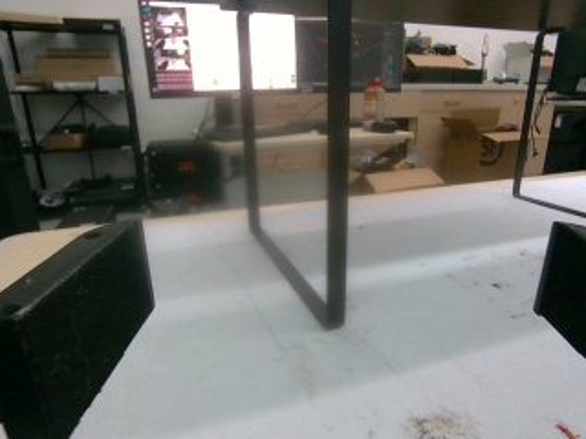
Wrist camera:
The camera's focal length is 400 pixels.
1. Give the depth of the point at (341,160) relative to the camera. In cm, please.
About 20.5 centimetres.
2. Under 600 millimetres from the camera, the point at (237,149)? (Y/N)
N.
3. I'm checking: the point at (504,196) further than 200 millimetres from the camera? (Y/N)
Y.
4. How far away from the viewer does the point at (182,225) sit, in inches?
About 16.8 inches.
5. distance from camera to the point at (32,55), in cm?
About 262.7 centimetres.
